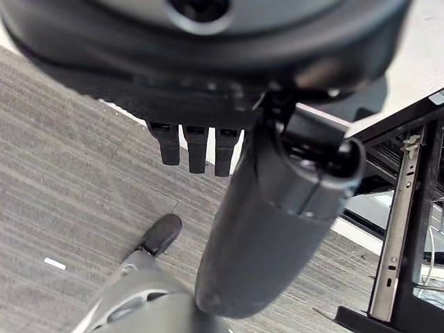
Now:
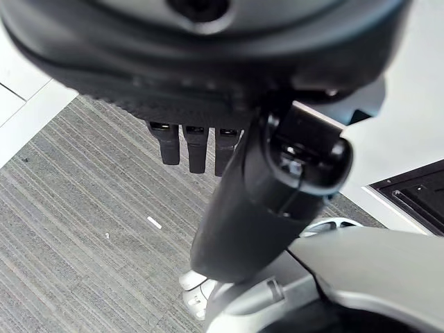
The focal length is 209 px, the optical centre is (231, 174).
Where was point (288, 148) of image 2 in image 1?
moved
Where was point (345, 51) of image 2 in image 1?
on the gripper
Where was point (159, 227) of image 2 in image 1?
[63, 267]
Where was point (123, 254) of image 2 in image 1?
[22, 310]
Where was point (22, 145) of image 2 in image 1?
out of view
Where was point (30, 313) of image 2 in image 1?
out of view
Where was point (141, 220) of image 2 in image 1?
[36, 266]
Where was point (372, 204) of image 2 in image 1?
hidden
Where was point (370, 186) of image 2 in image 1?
hidden
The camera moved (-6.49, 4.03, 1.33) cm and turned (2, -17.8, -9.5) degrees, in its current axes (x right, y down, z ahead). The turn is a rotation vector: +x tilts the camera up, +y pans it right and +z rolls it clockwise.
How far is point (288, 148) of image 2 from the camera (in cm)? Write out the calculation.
Match in image 1: it moved, so can't triangulate
Estimated depth ≈ 5.6 cm
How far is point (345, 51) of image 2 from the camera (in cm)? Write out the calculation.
Match in image 1: it moves with the camera, so can't triangulate
Estimated depth ≈ 4.3 cm
